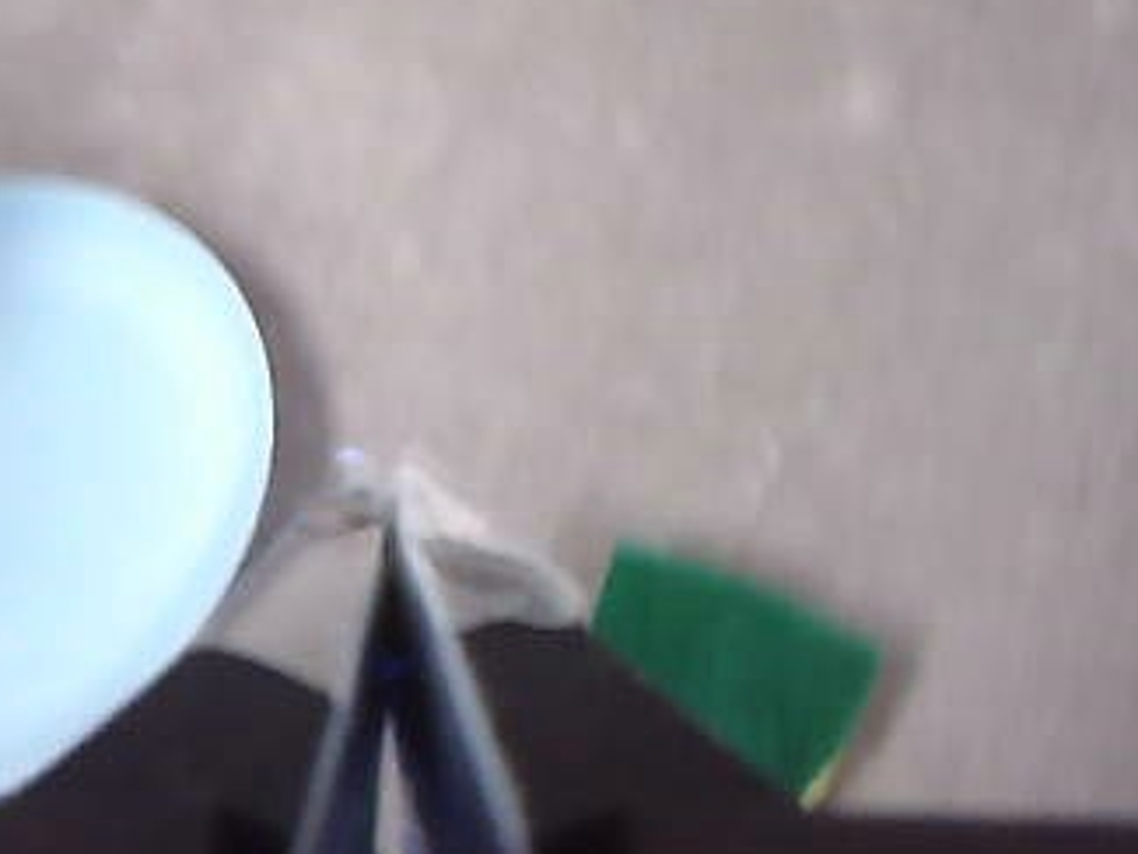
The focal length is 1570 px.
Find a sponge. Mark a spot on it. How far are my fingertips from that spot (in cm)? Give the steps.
Where the fingertips would meet: at (391, 502), depth ~ 13.4 cm
Sponge: at (758, 666), depth ~ 37.2 cm
Forward = object depth - fingertip depth = 37.2 - 13.4 = 23.8 cm
Right of the fingertips ~ 8.6 cm
Down from the fingertips ~ 8.4 cm
Distance = sqrt(forward**2 + right**2 + down**2) = sqrt(23.8**2 + 8.6**2 + 8.4**2) = 26.7 cm
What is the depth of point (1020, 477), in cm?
42.5
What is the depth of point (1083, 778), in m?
0.38
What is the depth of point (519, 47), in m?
0.55
